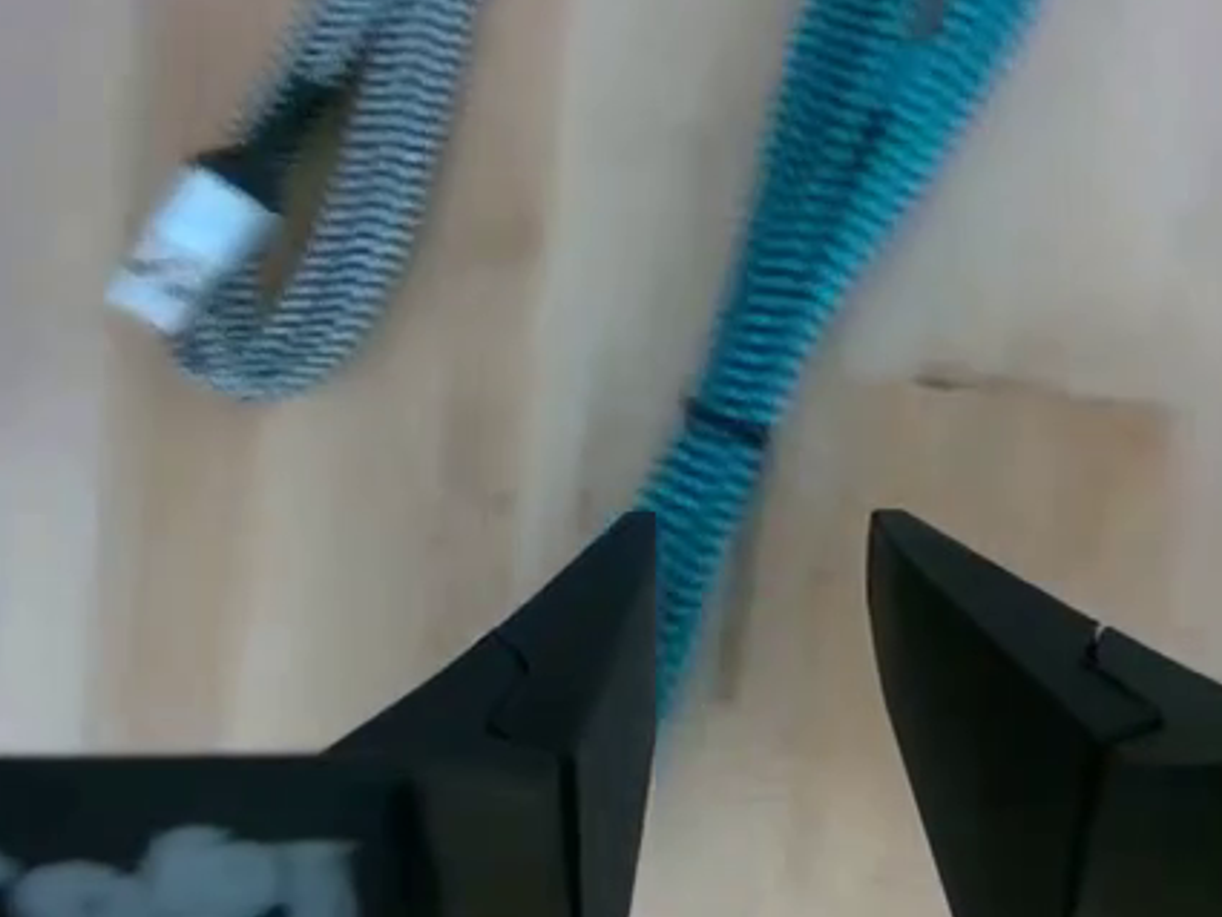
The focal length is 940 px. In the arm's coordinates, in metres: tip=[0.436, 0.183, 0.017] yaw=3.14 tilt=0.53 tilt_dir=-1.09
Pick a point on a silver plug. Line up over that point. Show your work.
Silver plug: pixel (196, 234)
Where the gripper would land: (807, 555)
Gap right in the picture ≈ -0.081 m
Gap up in the picture ≈ 0.043 m
Picture right, in the arm's axes = (cos(yaw), sin(yaw)) = (cos(3.14), sin(3.14)) = (-1.000, 0.002)
Picture up, in the arm's axes = (-sin(yaw), cos(yaw)) = (-0.002, -1.000)
Move = gap right * picture right + gap up * picture up = -0.081 * (-1.000, 0.002) + 0.043 * (-0.002, -1.000) = (0.081, -0.043) m
Target = tip + move = (0.436, 0.183) + (0.081, -0.043) = (0.517, 0.140) m
Length of the move = sqrt(0.081^2 + (-0.043)^2) = 0.092 m
Lined up before moving (within 0.02 m)? 0.092 >= 0.02, so no
